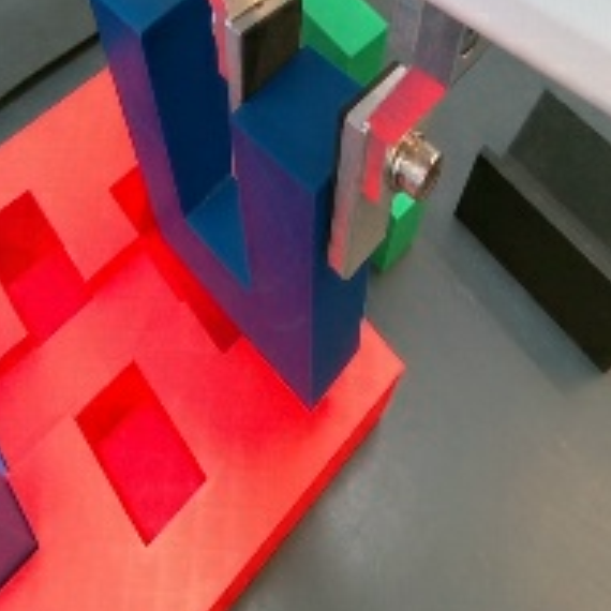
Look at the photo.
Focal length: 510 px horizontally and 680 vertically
Question: Depth ordering question: the surface at (226,91) in front of the surface at (535,377) relative to the camera?
Options: No | Yes
Answer: Yes

Question: If I drew a straight line from the surface at (40,535) to the surface at (226,91), how long would it be?
Options: 16.1 centimetres | 28.2 centimetres | 86.2 centimetres | 49.3 centimetres
Answer: 16.1 centimetres

Question: As seen in the photo, which lies farther from the camera: the surface at (528,516) or the surface at (323,281)?
Options: the surface at (323,281) | the surface at (528,516)
Answer: the surface at (528,516)

Question: What's the front-to-back distance from the surface at (40,535) to the surface at (53,114), relative to the camera?
Options: 8.4 centimetres | 5.4 centimetres
Answer: 8.4 centimetres

